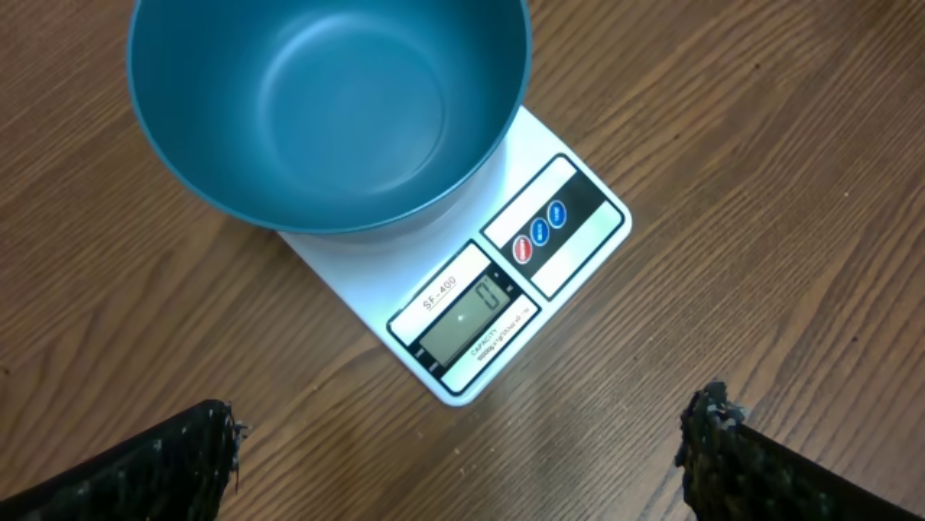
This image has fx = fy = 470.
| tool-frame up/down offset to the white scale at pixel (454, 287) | 2 inches down |
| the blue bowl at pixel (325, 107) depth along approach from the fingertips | 8 inches |
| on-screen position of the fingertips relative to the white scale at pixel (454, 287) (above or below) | below |
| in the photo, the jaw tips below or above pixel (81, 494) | above |
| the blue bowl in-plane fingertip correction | 3 inches to the left and 1 inch up |
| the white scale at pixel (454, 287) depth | 10 inches |
